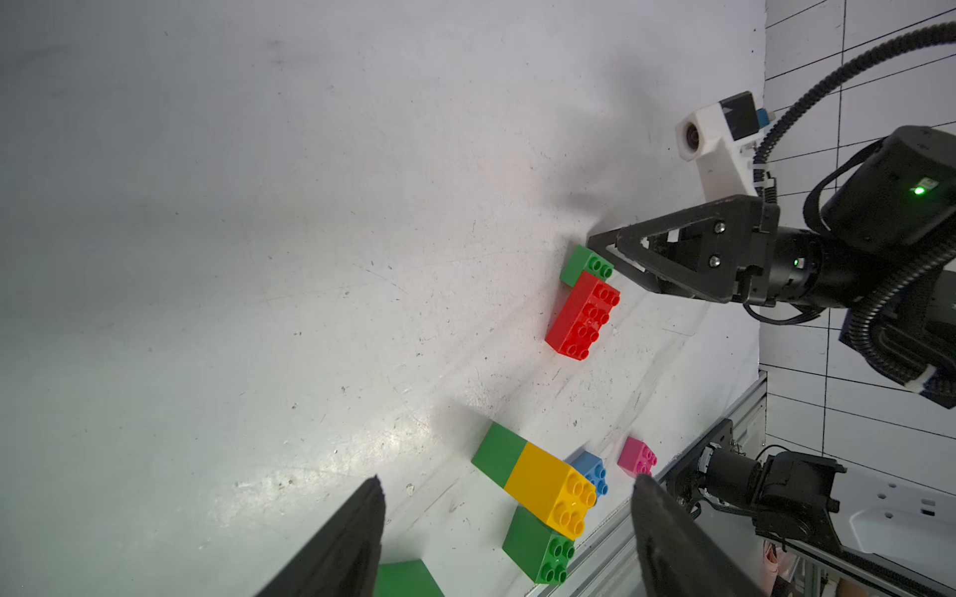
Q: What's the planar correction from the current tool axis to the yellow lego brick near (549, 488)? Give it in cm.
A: 3.2 centimetres to the right, 8.9 centimetres down.
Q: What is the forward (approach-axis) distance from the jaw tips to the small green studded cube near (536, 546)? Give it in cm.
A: 8.0 centimetres.
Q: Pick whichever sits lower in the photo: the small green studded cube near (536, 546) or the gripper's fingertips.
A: The small green studded cube near (536, 546).
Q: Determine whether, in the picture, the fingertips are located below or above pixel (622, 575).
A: Above.
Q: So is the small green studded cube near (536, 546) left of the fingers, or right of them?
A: Right.
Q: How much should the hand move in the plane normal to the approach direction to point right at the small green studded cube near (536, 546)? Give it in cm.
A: 3.0 centimetres to the right, 17.2 centimetres down.
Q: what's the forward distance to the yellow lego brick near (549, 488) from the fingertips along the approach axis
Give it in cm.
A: 6.4 centimetres.
